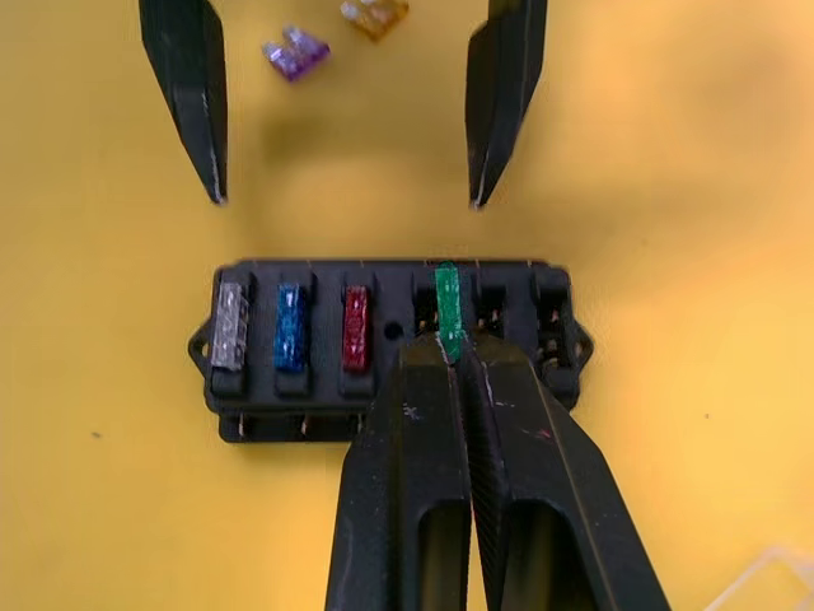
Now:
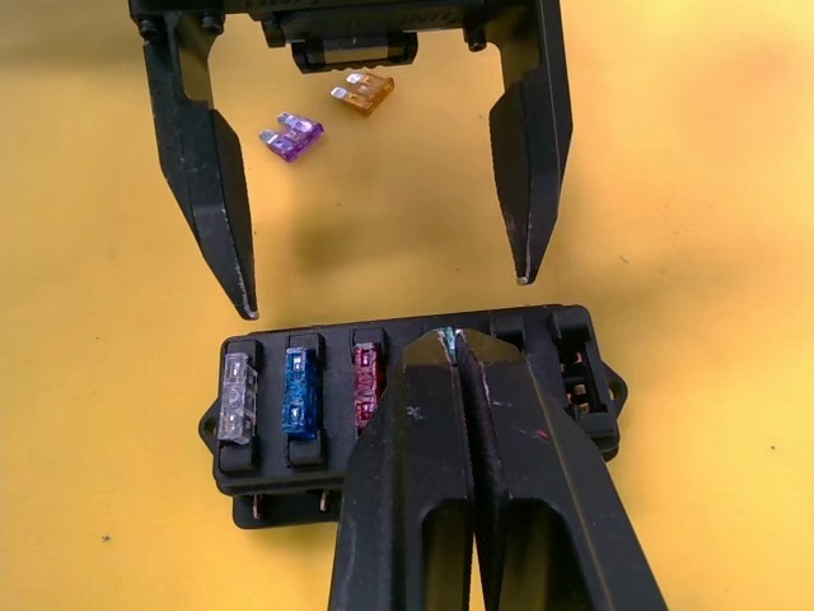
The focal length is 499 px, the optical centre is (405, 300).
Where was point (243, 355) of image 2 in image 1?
[237, 286]
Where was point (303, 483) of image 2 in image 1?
[288, 409]
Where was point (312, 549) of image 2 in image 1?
[289, 464]
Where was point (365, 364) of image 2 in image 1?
[356, 307]
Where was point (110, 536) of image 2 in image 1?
[101, 434]
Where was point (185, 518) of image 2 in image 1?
[172, 427]
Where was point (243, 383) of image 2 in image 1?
[236, 314]
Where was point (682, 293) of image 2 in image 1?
[660, 266]
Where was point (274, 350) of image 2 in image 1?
[266, 283]
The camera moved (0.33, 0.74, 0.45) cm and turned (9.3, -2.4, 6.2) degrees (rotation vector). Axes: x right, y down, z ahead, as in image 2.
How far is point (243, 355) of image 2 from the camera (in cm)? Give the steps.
In image 1: (237, 286)
Lens distortion: small
Corrected for the turn = (237, 286) rotated by (-9.3, 2.4, -6.2) degrees = (262, 384)
Disparity in y = 384 − 355 = 29 px
Pixels from centre = 384 − 300 = 84 px
Depth = (focal length × move down − pixels from centre × move ahead) / disparity = (499 × 0.74 − 84 × 0.45) / 29 = (369.26 − 37.8) / 29 = 331.46 / 29 = 11.4 cm
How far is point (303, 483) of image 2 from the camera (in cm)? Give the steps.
In image 1: (288, 409)
Lens distortion: small
Corrected for the turn = (288, 409) rotated by (-9.3, 2.4, -6.2) degrees = (322, 508)
Disparity in y = 508 − 483 = 25 px
Pixels from centre = 508 − 300 = 208 px
Depth = (focal length × move down − pixels from centre × move ahead) / disparity = (499 × 0.74 − 208 × 0.45) / 25 = (369.26 − 93.6) / 25 = 275.66 / 25 = 11.0 cm
